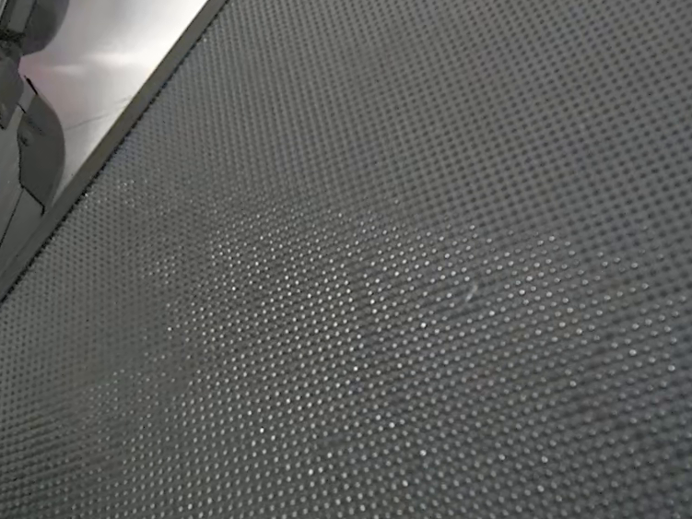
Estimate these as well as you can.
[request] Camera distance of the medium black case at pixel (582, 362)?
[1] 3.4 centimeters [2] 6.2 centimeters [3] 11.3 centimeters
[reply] 3
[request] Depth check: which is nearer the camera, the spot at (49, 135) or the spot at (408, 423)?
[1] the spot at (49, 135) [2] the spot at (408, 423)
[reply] 2
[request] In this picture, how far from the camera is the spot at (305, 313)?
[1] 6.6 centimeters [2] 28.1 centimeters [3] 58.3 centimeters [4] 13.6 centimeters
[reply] 4
